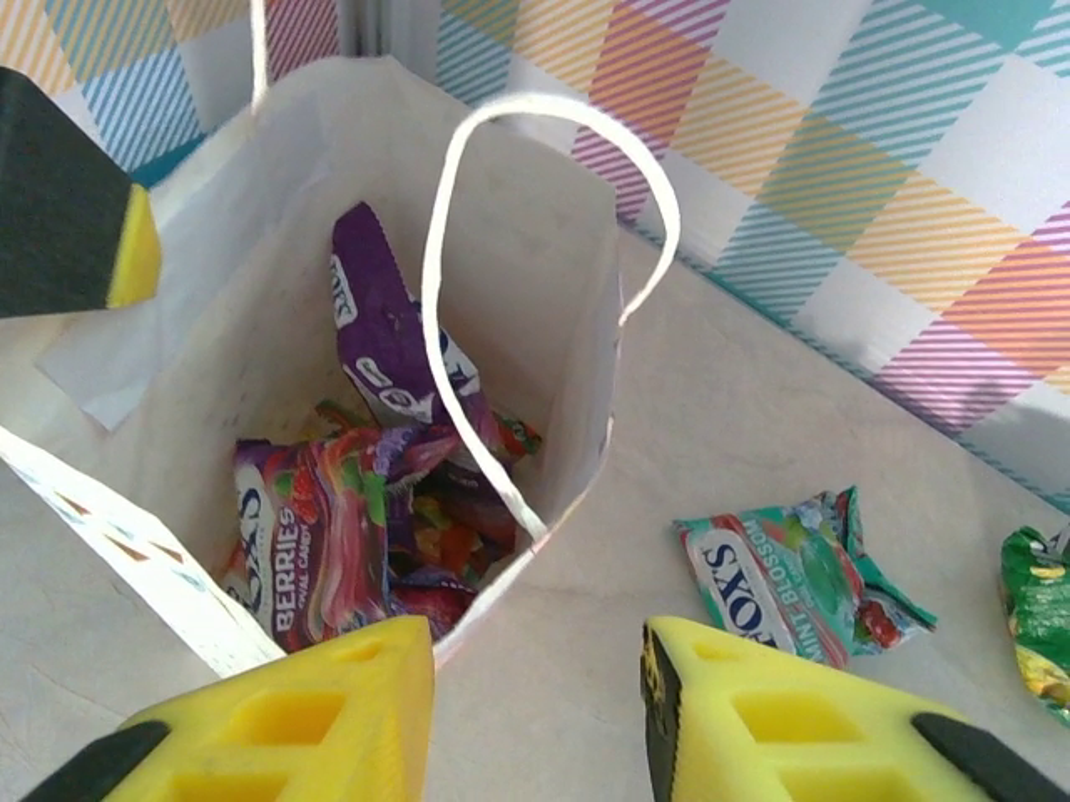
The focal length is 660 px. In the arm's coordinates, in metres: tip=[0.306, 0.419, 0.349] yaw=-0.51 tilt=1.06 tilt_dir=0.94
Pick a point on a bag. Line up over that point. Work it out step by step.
Bag: at (567, 318)
Going straight down, the gripper lands at: (420, 791)
Gap right in the picture ~ 0.046 m
Gap up in the picture ~ 0.190 m
Picture right, in the arm's axes = (cos(yaw), sin(yaw)) = (cos(-0.51), sin(-0.51)) = (0.873, -0.488)
Picture up, in the arm's axes = (-sin(yaw), cos(yaw)) = (0.488, 0.873)
Move = gap right * picture right + gap up * picture up = 0.046 * (0.873, -0.488) + 0.190 * (0.488, 0.873) = (0.133, 0.143) m
New position = tip + move = (0.306, 0.419) + (0.133, 0.143) = (0.439, 0.562) m
Distance to move = sqrt(0.133**2 + 0.143**2) = 0.195 m
Lined up already (within 0.02 m)? 0.195 >= 0.02, so no
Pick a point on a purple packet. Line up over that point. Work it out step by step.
Purple packet: at (377, 318)
Going straight down, the gripper lands at: (420, 791)
Gap right in the picture ~ -0.043 m
Gap up in the picture ~ 0.175 m
Picture right, in the arm's axes = (cos(yaw), sin(yaw)) = (cos(-0.51), sin(-0.51)) = (0.873, -0.488)
Picture up, in the arm's axes = (-sin(yaw), cos(yaw)) = (0.488, 0.873)
Move = gap right * picture right + gap up * picture up = -0.043 * (0.873, -0.488) + 0.175 * (0.488, 0.873) = (0.048, 0.174) m
New position = tip + move = (0.306, 0.419) + (0.048, 0.174) = (0.354, 0.593) m
Distance to move = sqrt(0.048**2 + 0.174**2) = 0.180 m
Lined up already (within 0.02 m)? 0.180 >= 0.02, so no
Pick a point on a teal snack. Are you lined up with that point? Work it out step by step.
Teal snack: at (794, 577)
Going straight down, the gripper lands at: (420, 791)
Gap right in the picture ~ 0.226 m
Gap up in the picture ~ 0.117 m
Picture right, in the arm's axes = (cos(yaw), sin(yaw)) = (cos(-0.51), sin(-0.51)) = (0.873, -0.488)
Picture up, in the arm's axes = (-sin(yaw), cos(yaw)) = (0.488, 0.873)
Move = gap right * picture right + gap up * picture up = 0.226 * (0.873, -0.488) + 0.117 * (0.488, 0.873) = (0.254, -0.008) m
New position = tip + move = (0.306, 0.419) + (0.254, -0.008) = (0.560, 0.411) m
Distance to move = sqrt(0.254**2 + (-0.008)**2) = 0.254 m
Lined up (within 0.02 m)? 0.254 >= 0.02, so no
